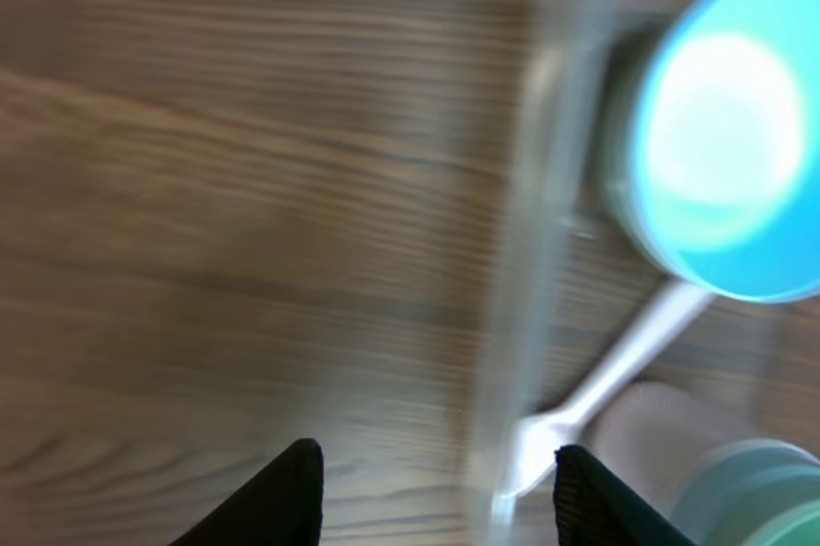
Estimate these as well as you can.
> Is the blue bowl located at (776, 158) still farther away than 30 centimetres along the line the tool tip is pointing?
No
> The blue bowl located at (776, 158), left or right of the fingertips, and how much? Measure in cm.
Right 15.3 centimetres
